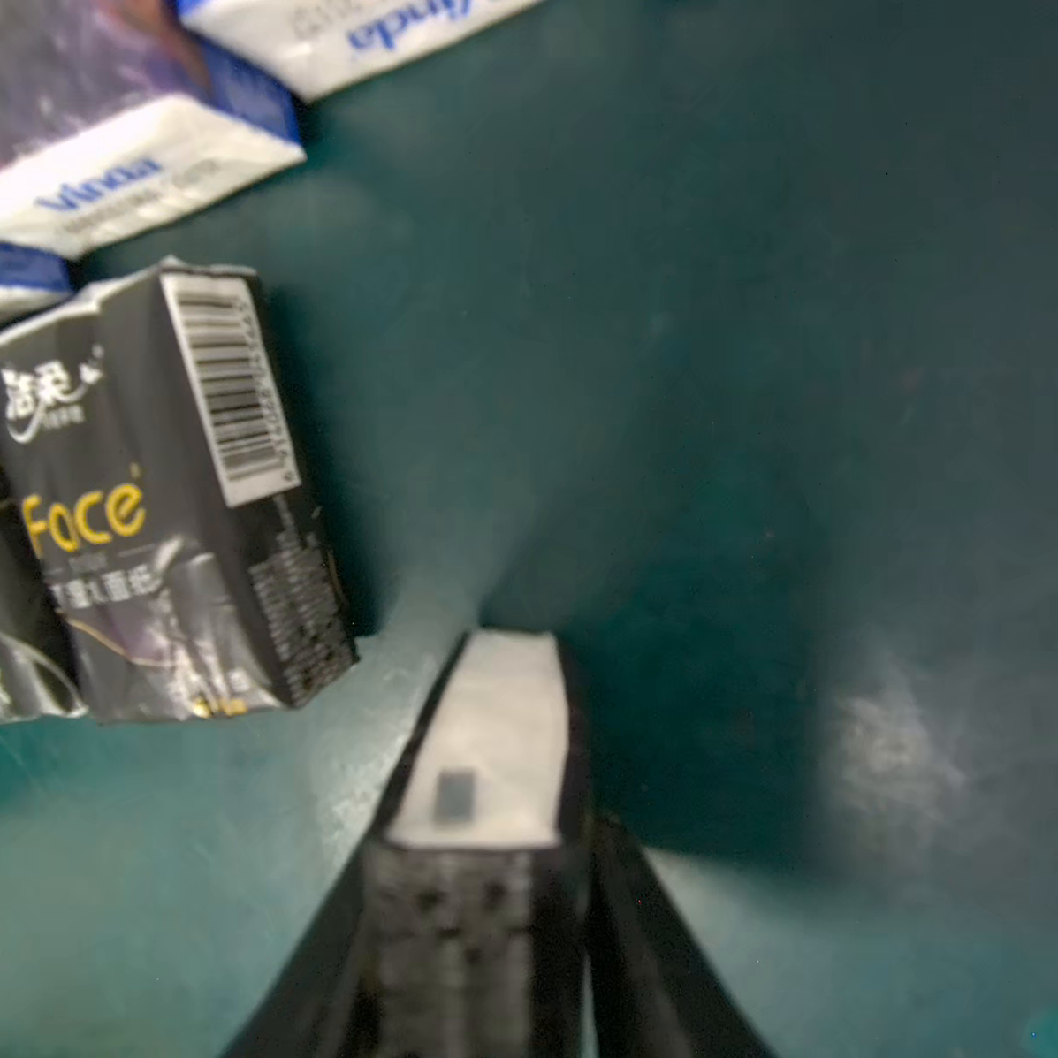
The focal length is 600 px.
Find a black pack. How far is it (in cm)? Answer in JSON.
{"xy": [166, 506], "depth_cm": 8.6}
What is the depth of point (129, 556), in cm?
9.0
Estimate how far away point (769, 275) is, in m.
0.08
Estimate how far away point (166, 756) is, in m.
0.13
